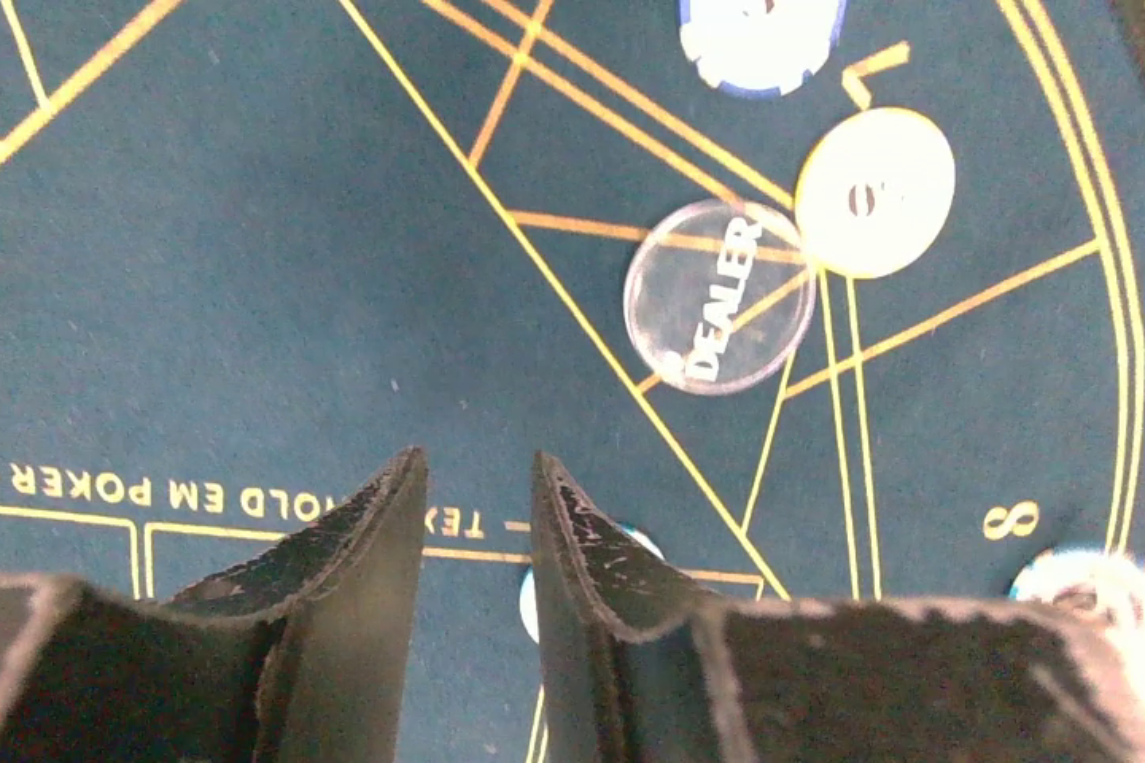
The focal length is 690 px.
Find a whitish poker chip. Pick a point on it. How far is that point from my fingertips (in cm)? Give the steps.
Where the fingertips would meet: pixel (477, 466), depth ≈ 14.9 cm
Whitish poker chip: pixel (757, 43), depth ≈ 16.3 cm
Ahead = object depth - fingertip depth = 16.3 - 14.9 = 1.4 cm
Right of the fingertips ≈ 6.6 cm
Down from the fingertips ≈ -9.9 cm
Total distance = √(ahead² + right² + down²) = √(1.4² + 6.6² + (-9.9)²) = 12.0 cm
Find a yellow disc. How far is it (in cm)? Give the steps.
Position in the image: (880, 170)
Edges: (875, 108), (875, 277)
Size in the image = 277 - 108 = 169 px
Actual size ≈ 4.2 cm
Depth = focal length · actual size / size in the image = 690 · 4.2 / 169 = 17.1 cm
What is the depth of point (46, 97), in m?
0.159
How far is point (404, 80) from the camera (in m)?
0.162
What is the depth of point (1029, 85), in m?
0.170
